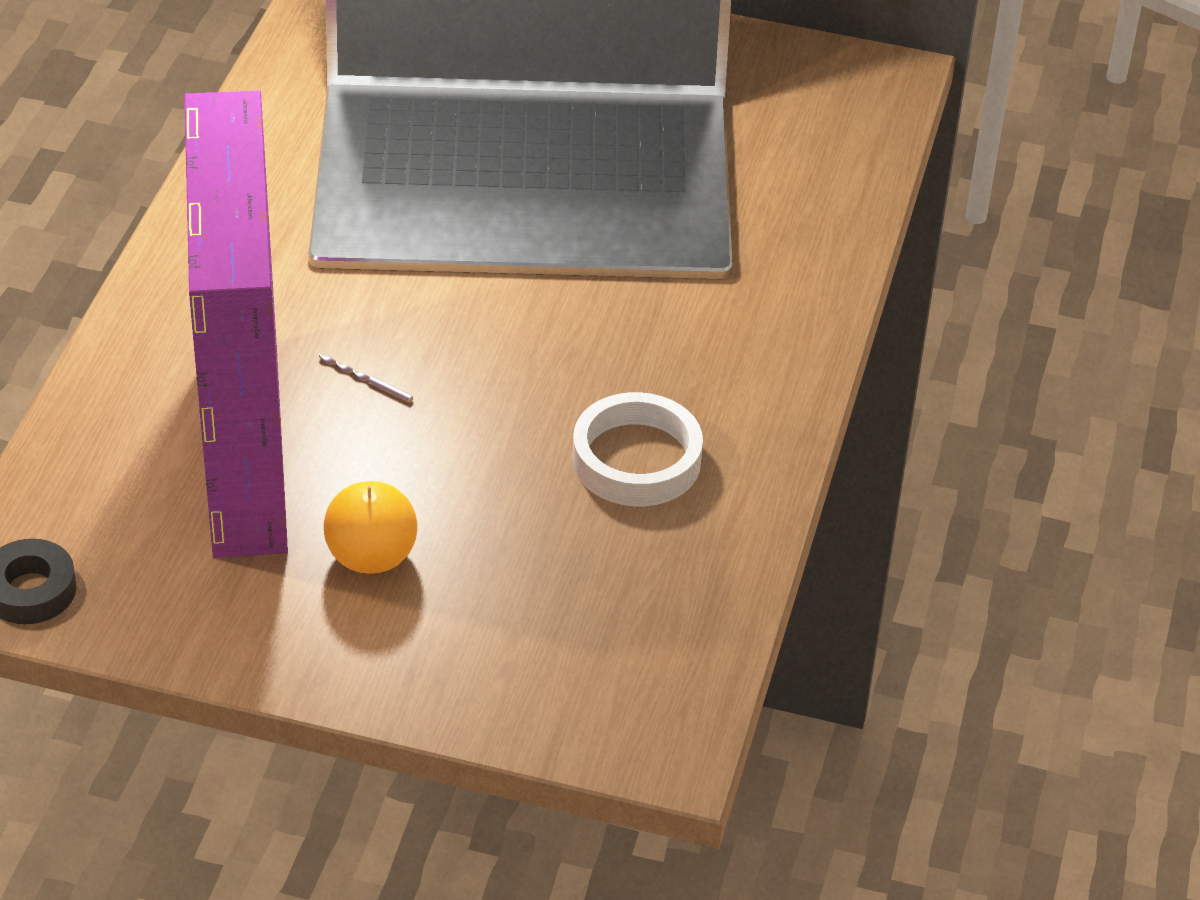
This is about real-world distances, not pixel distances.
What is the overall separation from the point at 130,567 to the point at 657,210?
549 millimetres

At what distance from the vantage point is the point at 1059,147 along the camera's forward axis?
389.5 centimetres

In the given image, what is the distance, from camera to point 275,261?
229.7cm

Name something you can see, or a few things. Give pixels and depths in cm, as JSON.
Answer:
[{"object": "laptop", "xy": [525, 138], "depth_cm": 239.7}]

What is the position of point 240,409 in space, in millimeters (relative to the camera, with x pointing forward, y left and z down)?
(1967, 245, -28)

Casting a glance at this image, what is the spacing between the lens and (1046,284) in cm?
369.7

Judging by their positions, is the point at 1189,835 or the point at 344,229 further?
the point at 1189,835

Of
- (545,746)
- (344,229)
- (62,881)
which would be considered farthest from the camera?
(62,881)

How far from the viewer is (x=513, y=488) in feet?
6.98

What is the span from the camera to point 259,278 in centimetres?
189.7

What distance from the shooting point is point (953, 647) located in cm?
325.6

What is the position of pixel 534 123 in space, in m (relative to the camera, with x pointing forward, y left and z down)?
(2.410, 0.055, -0.273)

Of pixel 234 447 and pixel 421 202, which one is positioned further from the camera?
pixel 421 202

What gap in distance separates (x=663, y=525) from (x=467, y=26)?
0.53 metres

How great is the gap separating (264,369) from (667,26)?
624mm

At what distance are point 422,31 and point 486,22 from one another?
5.4 centimetres

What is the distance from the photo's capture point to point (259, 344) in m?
1.93

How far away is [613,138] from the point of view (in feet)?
7.87
